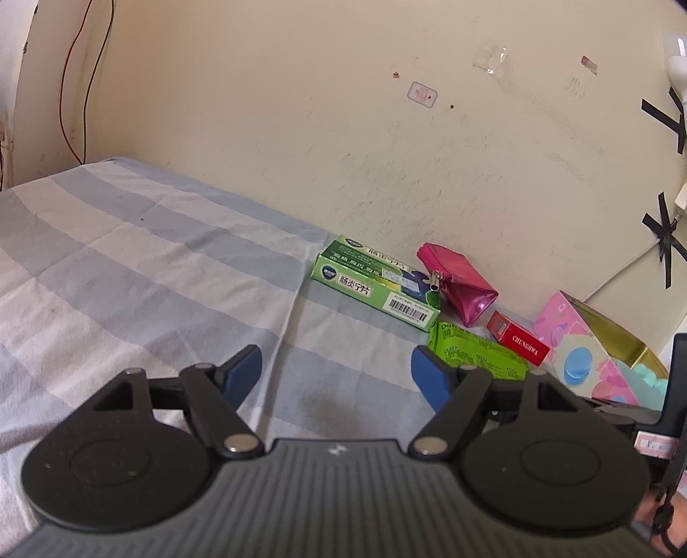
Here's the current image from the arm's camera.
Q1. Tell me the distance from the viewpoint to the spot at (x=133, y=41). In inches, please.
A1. It's about 13.1 inches away.

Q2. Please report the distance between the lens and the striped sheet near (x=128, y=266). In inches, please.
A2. Close to 8.8 inches.

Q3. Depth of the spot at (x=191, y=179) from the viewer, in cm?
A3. The camera is 42.2 centimetres from the spot at (x=191, y=179).

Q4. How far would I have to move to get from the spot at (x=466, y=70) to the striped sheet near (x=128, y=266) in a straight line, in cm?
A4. Roughly 42.4 centimetres.

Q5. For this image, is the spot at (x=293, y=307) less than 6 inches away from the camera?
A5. No

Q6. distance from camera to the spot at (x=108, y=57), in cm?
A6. I'd estimate 34.4 centimetres.

